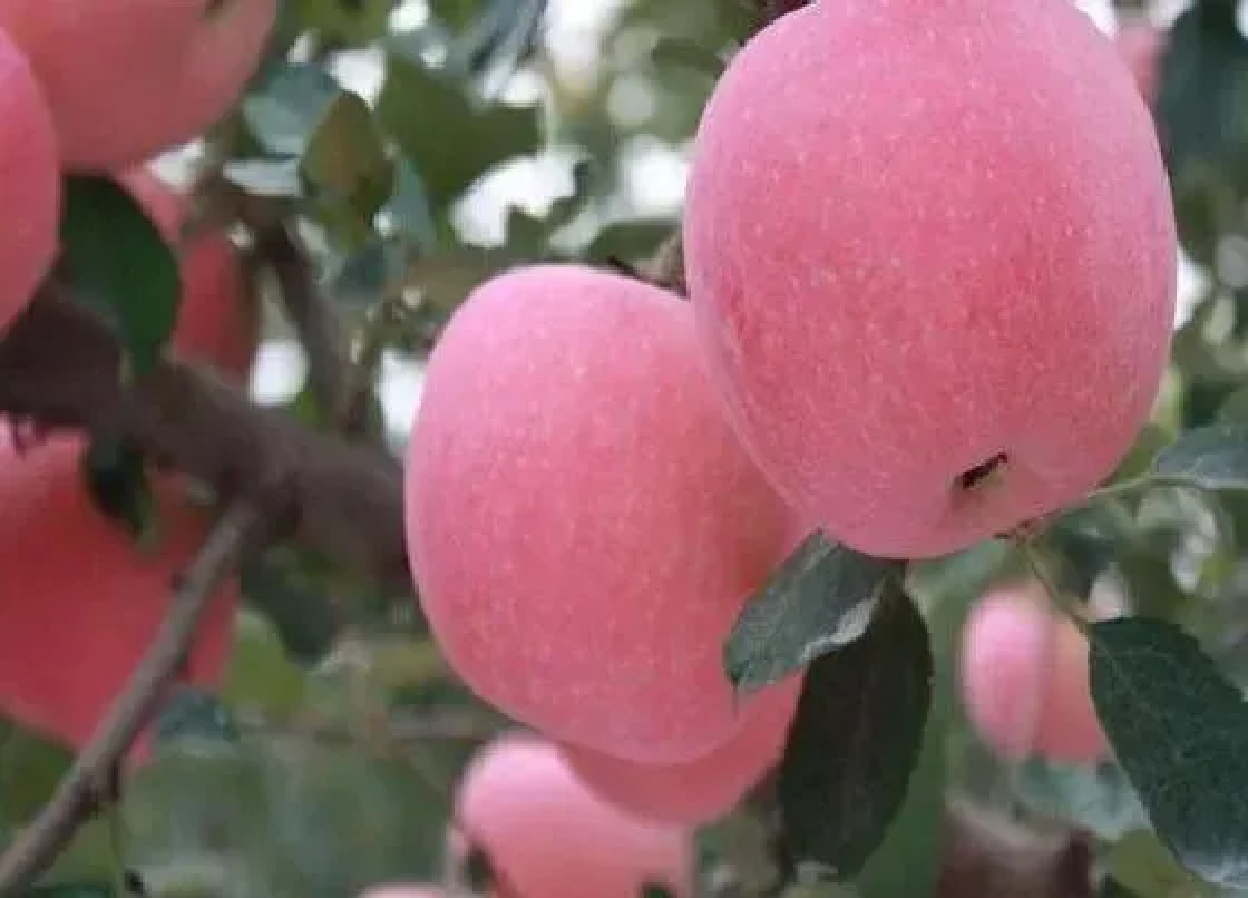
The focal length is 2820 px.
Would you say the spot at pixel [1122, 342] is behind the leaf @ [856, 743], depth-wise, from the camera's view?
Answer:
no
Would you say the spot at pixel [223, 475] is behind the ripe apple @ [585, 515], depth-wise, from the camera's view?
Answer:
yes
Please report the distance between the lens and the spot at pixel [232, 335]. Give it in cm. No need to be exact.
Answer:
It's about 62 cm away.
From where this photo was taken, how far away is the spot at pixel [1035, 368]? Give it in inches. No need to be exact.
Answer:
The depth is 15 in.
